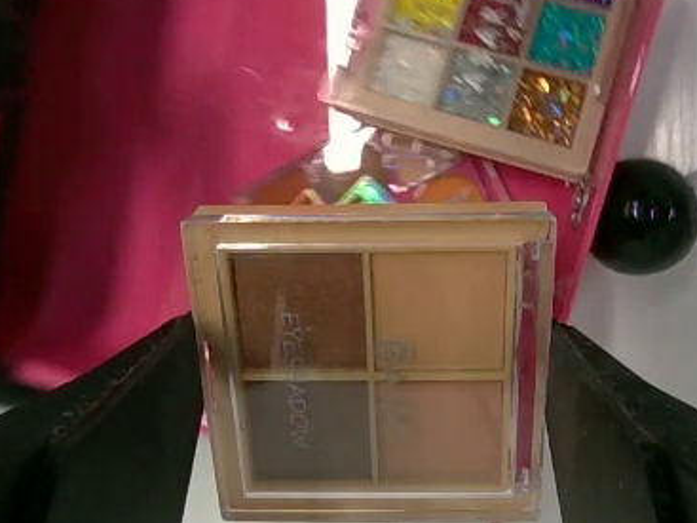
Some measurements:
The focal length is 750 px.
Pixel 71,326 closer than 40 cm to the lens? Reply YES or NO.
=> YES
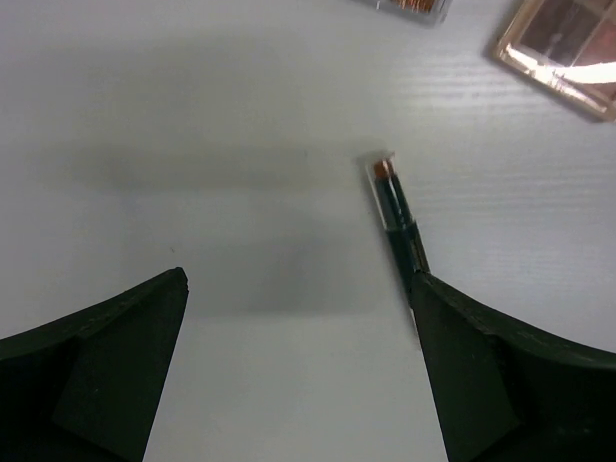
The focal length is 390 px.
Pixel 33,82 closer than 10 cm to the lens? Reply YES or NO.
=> NO
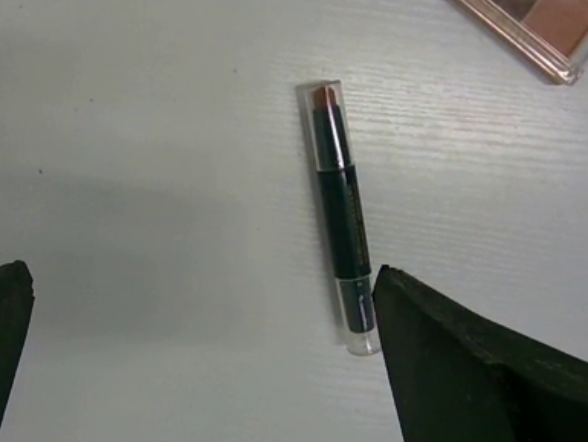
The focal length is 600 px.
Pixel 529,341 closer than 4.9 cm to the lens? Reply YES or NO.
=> NO
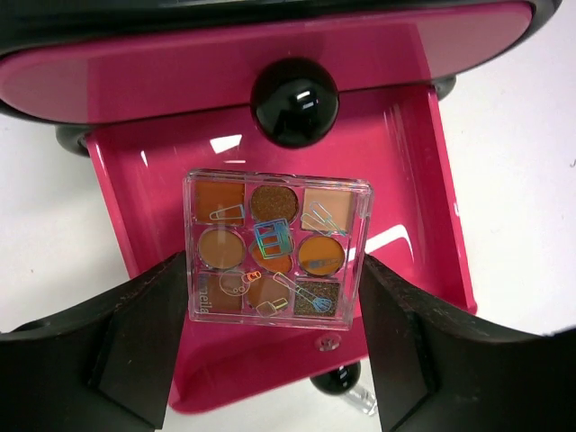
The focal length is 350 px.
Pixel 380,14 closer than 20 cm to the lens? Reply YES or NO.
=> YES
